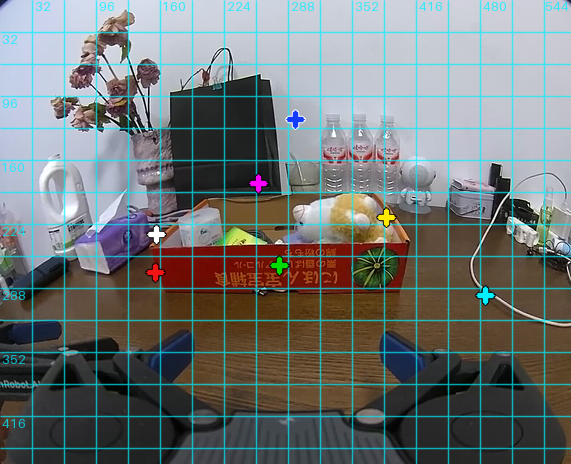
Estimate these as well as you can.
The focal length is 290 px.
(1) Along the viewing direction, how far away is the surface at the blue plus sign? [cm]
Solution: about 69.2 centimeters
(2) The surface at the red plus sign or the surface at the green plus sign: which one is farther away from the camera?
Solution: the surface at the red plus sign
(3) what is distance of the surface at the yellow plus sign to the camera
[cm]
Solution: about 42.3 centimeters
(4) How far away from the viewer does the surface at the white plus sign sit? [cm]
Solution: about 61.0 centimeters
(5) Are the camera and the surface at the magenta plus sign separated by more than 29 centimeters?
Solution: yes
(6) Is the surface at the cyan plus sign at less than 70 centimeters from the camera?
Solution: yes
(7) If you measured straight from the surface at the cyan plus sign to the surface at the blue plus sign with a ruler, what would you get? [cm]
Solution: about 58.2 centimeters
